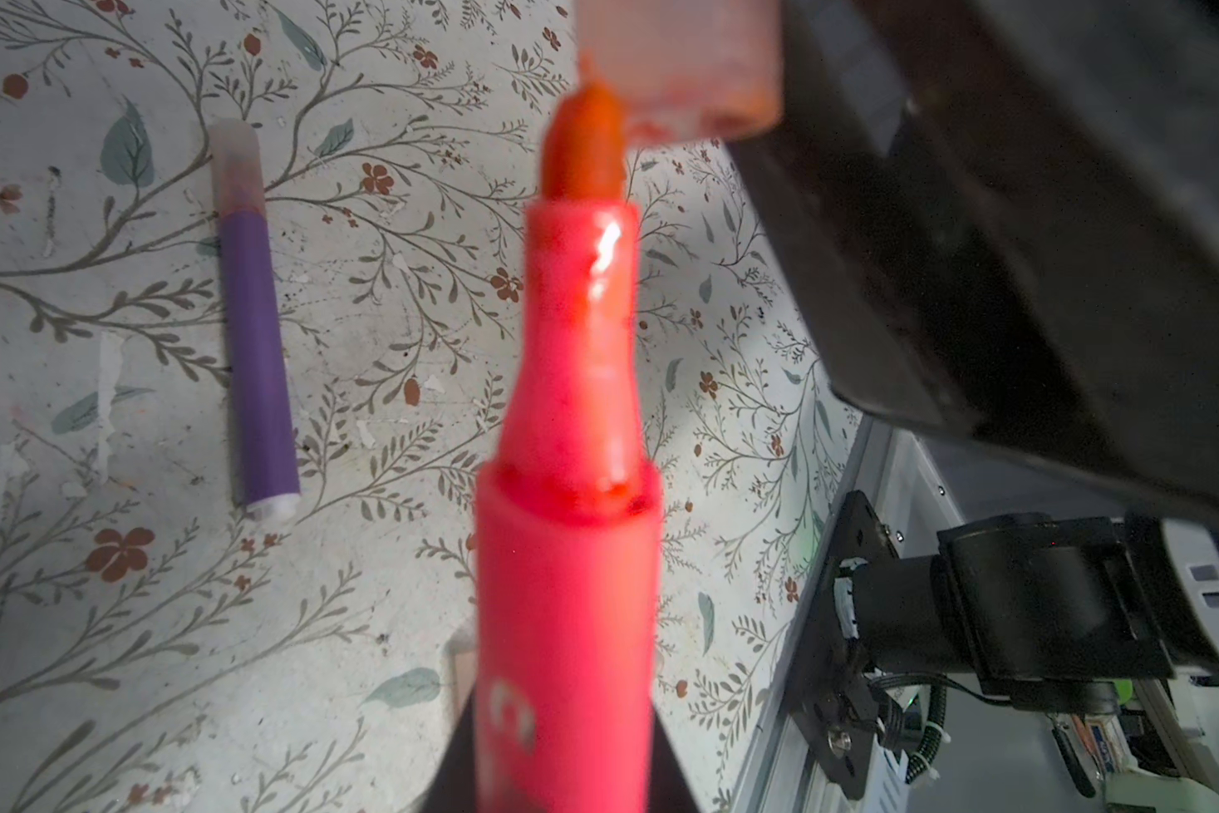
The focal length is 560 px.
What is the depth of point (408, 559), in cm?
20.1
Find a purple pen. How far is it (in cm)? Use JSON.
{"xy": [262, 410], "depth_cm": 17.6}
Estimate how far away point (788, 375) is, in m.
0.453
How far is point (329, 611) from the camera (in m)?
0.179
